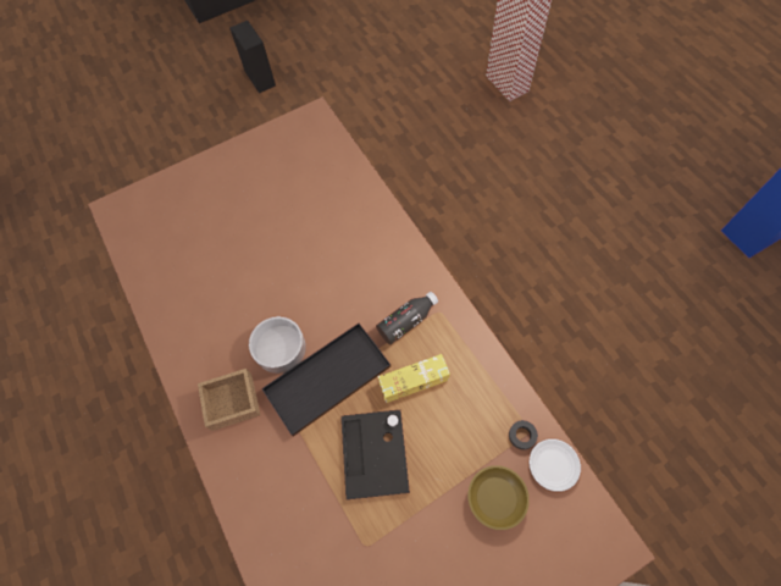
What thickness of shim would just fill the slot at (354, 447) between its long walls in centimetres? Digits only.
3.5
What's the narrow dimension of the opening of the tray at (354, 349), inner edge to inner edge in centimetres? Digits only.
11.9
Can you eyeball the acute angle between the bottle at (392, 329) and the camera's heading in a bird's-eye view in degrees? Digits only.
56
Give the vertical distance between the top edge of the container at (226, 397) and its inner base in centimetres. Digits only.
3.7
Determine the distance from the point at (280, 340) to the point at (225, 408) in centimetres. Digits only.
19.0
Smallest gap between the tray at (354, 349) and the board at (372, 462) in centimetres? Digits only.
2.6
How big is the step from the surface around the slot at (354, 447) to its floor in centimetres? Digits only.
0.7
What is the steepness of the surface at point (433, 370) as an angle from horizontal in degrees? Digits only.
0
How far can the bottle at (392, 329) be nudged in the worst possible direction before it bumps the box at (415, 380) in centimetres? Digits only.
6.6
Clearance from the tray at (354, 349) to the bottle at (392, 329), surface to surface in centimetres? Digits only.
2.4
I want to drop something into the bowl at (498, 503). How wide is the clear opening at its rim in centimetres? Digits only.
11.0
